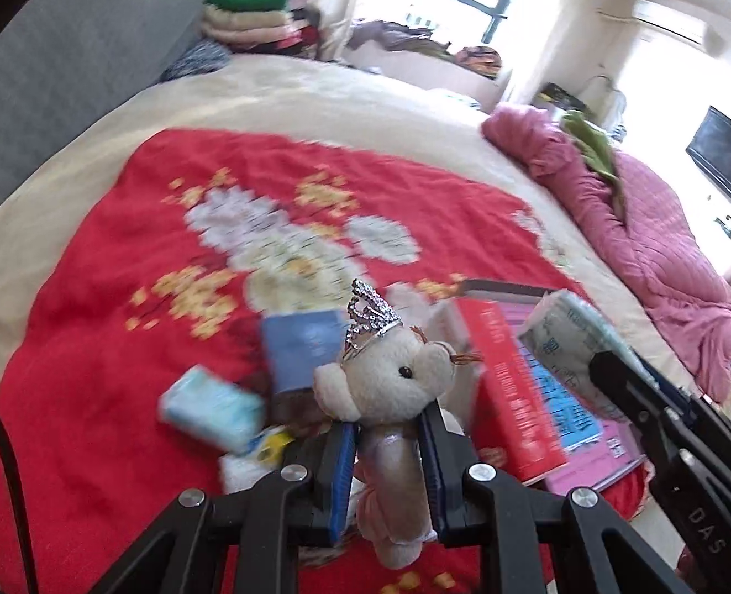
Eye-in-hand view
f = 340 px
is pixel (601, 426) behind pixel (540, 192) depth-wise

no

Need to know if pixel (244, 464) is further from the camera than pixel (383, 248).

no

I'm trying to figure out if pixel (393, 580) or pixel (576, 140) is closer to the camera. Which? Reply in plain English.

Pixel (393, 580) sits closer.

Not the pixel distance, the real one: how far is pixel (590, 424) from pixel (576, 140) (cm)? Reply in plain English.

I'd say 104.9 cm.

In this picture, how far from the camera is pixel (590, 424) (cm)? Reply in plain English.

It's about 35.1 cm away.

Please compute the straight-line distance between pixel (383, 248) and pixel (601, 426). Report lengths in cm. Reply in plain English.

Approximately 39.7 cm.

